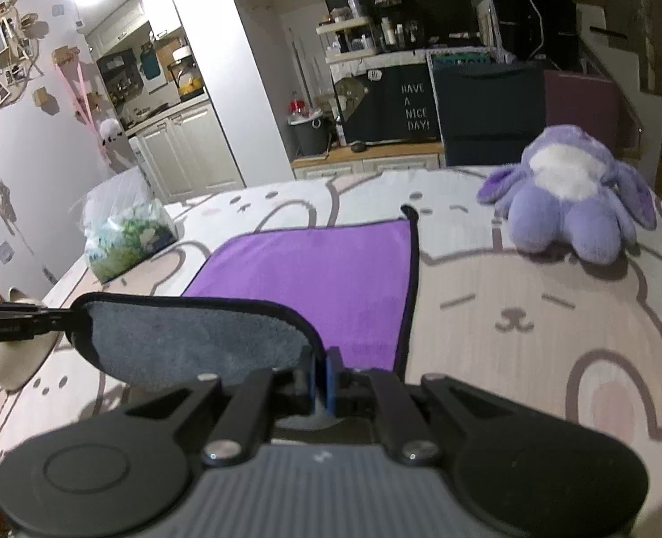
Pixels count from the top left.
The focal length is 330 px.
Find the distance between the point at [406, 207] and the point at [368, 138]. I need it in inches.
70 inches
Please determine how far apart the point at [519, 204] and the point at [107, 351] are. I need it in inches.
16 inches
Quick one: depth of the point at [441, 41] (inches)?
66 inches
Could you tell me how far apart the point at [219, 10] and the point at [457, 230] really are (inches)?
84 inches
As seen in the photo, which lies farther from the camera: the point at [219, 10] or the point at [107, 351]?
The point at [219, 10]
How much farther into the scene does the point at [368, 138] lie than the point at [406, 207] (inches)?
63 inches
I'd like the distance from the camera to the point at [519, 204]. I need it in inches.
12 inches
